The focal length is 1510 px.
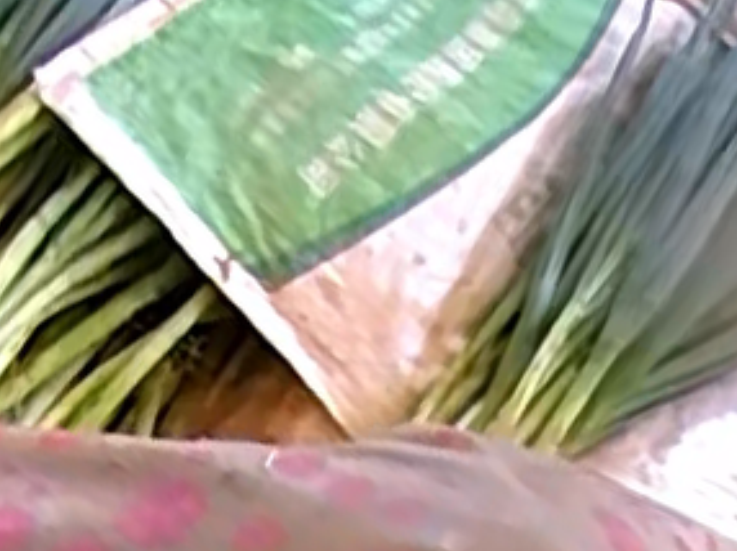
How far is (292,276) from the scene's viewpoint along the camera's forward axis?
0.86 meters

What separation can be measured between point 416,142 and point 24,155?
242 mm

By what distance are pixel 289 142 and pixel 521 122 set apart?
0.574 feet

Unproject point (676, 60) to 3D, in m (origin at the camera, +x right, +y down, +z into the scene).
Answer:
(0.219, -0.153, 1.080)

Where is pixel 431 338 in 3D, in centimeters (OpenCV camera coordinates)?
(3.7, 3.8, 89.6)

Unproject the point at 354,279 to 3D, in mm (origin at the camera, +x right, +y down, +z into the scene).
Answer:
(-8, 2, 878)

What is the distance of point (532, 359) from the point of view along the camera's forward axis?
2.746ft

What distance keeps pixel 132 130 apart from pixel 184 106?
0.143 ft

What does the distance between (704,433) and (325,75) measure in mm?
315

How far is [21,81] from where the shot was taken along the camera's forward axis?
837 mm

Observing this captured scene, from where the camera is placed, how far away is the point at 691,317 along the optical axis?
3.031 feet

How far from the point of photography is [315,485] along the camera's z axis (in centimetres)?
37.6

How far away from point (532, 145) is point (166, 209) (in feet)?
0.87

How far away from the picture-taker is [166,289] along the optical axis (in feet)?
2.77

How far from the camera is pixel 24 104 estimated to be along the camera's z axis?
83.1cm

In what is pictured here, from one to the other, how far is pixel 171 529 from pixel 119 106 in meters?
0.54

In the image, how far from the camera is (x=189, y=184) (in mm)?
863

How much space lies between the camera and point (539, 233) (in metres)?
0.95
